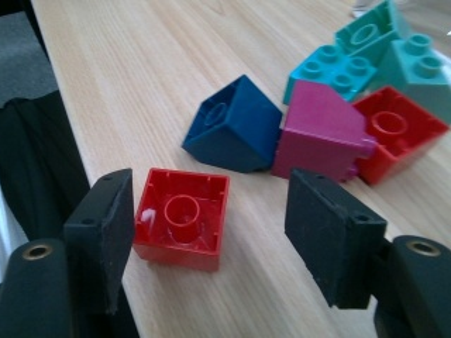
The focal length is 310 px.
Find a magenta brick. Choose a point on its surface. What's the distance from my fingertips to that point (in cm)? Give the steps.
Where the fingertips would meet: pixel (209, 187), depth ~ 11.2 cm
Magenta brick: pixel (326, 140), depth ~ 11.4 cm
Forward = object depth - fingertip depth = 11.4 - 11.2 = 0.2 cm
Right of the fingertips ~ 4.4 cm
Down from the fingertips ~ -1.7 cm
Straight-line distance = sqrt(forward**2 + right**2 + down**2) = sqrt(0.2**2 + 4.4**2 + (-1.7)**2) = 4.7 cm
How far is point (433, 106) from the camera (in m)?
0.14
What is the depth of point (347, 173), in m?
0.13
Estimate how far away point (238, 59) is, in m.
0.19
